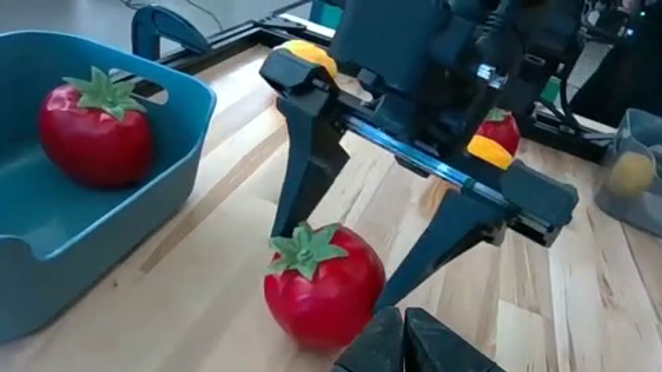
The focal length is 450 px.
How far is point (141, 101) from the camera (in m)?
0.312
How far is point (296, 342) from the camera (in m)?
0.239
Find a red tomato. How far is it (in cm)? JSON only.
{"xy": [324, 282], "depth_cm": 22.2}
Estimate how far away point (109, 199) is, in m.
0.307
